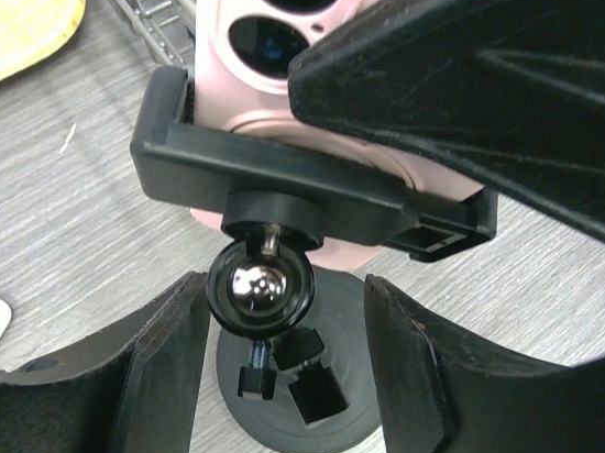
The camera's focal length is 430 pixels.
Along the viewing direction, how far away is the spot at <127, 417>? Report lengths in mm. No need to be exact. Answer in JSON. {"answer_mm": 71}
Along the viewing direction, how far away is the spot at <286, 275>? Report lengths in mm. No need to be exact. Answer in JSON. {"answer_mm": 104}
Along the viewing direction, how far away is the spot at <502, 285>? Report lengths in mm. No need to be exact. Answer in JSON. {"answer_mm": 296}
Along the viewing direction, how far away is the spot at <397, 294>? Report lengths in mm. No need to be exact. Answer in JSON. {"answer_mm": 121}
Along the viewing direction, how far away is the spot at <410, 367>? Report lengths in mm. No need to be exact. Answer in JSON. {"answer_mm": 95}
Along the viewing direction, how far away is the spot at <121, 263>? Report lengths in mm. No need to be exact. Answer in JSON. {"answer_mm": 283}
